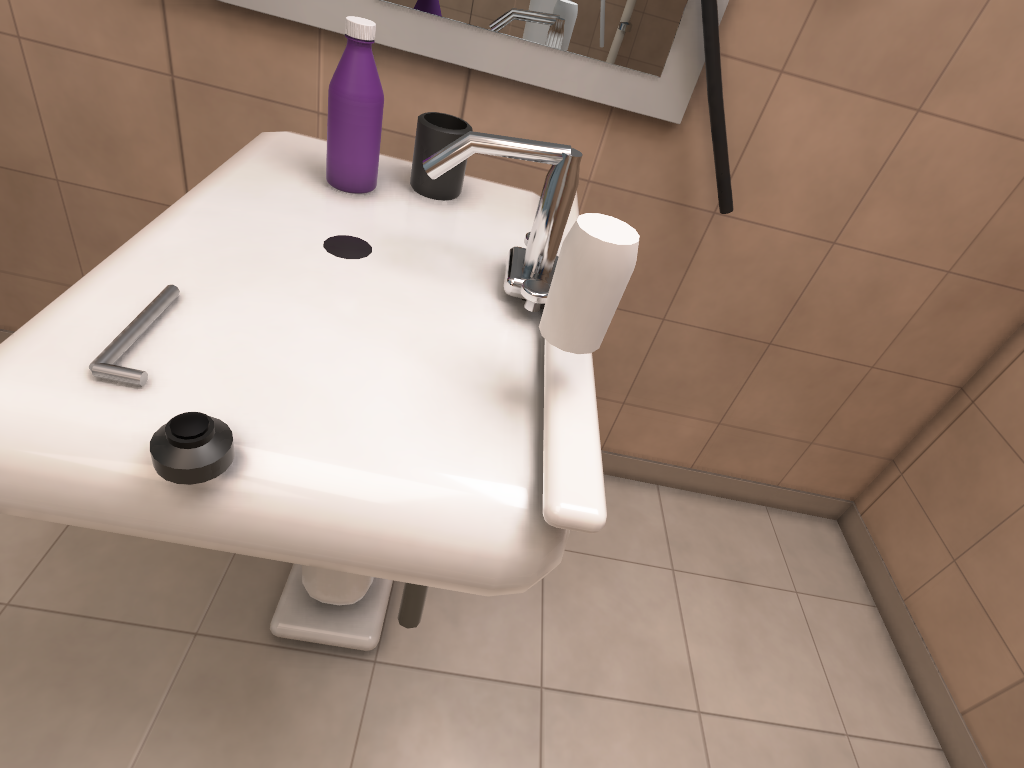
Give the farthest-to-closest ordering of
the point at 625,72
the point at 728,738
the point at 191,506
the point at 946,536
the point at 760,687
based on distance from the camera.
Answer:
the point at 946,536
the point at 760,687
the point at 728,738
the point at 625,72
the point at 191,506

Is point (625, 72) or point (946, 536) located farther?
point (946, 536)

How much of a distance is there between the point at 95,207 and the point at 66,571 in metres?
0.706

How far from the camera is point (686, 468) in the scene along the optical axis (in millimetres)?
1566

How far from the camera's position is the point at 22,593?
1.041 m

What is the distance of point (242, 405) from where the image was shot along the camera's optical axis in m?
0.469

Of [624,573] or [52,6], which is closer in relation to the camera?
[52,6]

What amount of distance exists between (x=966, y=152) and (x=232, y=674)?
5.153 feet

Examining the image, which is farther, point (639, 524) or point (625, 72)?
point (639, 524)

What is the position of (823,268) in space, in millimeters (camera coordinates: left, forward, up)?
(-627, 1184, 232)

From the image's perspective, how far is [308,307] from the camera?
1.915 feet

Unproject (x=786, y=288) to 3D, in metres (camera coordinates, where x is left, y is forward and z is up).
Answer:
(-0.567, 1.217, 0.197)

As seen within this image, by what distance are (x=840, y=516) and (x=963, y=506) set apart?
383 millimetres

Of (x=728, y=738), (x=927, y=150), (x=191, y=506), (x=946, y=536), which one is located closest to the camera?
(x=191, y=506)

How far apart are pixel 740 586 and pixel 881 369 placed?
23.60 inches

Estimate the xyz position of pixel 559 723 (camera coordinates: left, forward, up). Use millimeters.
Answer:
(-87, 1083, -625)

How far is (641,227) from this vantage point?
114.8 centimetres

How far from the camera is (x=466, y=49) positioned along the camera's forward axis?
944mm

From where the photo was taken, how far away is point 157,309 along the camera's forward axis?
0.517 metres

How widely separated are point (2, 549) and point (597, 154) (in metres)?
1.314

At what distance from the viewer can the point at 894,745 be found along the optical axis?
119.9cm

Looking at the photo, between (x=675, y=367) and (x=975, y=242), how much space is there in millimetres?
610

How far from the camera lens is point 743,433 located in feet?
4.859
